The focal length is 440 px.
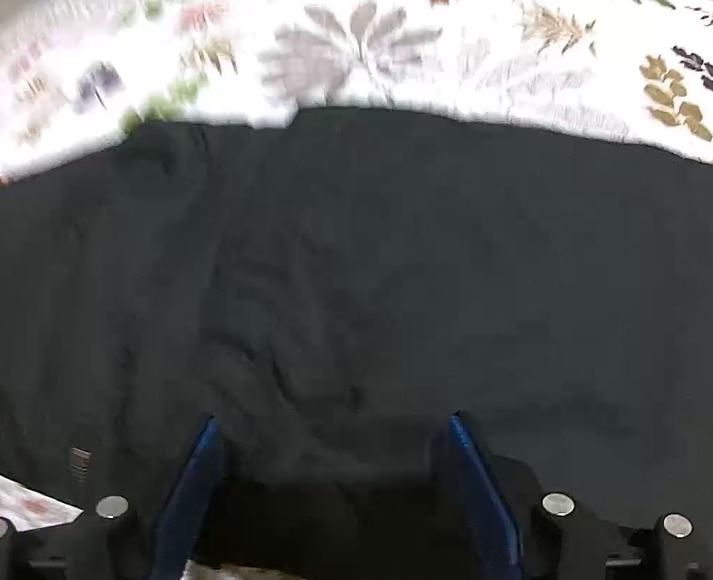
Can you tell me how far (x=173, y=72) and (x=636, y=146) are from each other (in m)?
0.399

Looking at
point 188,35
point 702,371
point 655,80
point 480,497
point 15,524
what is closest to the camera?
point 480,497

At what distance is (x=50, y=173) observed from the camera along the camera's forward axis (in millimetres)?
255

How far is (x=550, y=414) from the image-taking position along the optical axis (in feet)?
0.543

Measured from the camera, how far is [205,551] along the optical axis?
0.174m

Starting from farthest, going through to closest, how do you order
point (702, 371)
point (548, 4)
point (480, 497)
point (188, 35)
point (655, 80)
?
point (188, 35) > point (548, 4) > point (655, 80) > point (702, 371) > point (480, 497)

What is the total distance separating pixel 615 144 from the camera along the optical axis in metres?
0.216

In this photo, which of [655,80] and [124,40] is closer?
[655,80]

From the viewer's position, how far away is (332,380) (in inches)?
7.37

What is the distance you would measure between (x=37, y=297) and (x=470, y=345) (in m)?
0.255

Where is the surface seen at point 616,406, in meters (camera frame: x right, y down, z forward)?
(0.115, 0.050, 0.162)

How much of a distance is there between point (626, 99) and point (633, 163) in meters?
0.084

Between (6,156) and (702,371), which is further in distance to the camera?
(6,156)

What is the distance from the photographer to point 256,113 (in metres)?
0.308

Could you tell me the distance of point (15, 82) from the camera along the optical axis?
0.435 meters

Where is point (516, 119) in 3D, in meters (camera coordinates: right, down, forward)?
(0.107, -0.112, 0.260)

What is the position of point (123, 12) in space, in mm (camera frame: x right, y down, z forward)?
(-323, -399, 460)

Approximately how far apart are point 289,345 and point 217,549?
10.6 centimetres

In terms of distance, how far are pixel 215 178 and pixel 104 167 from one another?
0.090 meters

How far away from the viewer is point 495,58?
29.4 centimetres

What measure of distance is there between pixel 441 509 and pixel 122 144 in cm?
29.3

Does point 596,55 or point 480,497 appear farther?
point 596,55

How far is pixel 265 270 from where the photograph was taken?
0.212m
